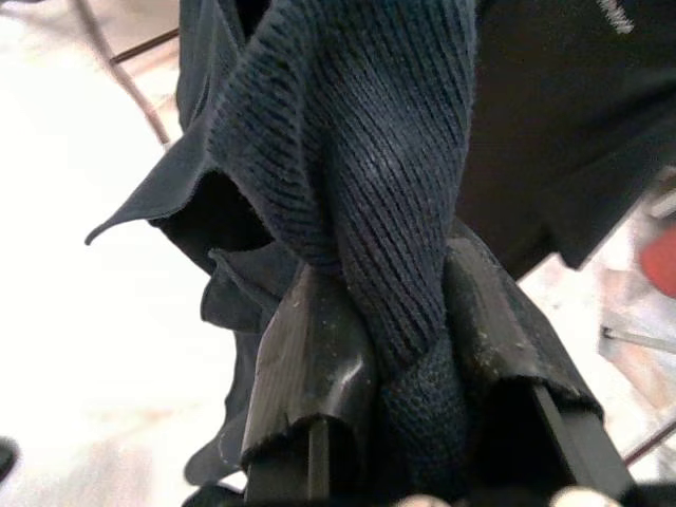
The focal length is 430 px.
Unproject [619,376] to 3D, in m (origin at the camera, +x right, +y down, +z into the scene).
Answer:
(0.731, 0.337, 1.092)

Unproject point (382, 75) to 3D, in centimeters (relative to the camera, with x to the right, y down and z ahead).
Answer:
(0.6, -2.3, 5.7)

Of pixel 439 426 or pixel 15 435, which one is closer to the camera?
pixel 439 426

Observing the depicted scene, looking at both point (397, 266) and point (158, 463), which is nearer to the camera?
point (397, 266)

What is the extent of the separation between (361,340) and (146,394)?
0.828 m

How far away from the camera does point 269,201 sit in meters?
0.059

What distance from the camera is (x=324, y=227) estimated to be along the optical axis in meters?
0.060

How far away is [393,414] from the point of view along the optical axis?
56mm

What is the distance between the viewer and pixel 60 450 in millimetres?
684

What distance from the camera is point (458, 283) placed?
0.063 metres

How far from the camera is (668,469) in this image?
3.266 ft

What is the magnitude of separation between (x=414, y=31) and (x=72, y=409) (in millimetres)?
863

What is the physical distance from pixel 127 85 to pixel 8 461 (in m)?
0.744

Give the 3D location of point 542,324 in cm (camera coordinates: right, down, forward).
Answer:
(2.9, 1.1, 5.9)

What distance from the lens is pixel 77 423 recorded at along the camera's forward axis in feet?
2.330

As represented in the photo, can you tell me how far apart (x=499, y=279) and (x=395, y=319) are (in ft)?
0.063

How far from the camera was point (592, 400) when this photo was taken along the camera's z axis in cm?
6.0

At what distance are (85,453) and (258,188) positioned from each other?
0.823 m

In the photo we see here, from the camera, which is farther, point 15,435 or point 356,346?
point 15,435

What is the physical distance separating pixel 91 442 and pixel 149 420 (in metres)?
0.090

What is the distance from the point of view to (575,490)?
62 mm
